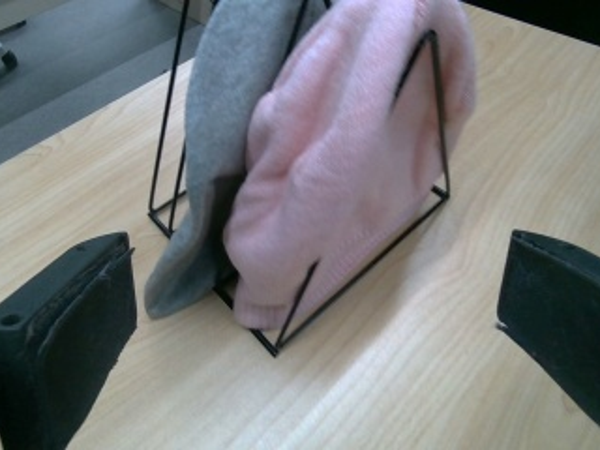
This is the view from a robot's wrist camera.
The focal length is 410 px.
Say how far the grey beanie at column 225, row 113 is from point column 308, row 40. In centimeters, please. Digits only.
4.8

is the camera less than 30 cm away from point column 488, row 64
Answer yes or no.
no

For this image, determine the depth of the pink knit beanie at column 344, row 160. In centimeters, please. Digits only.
15.7

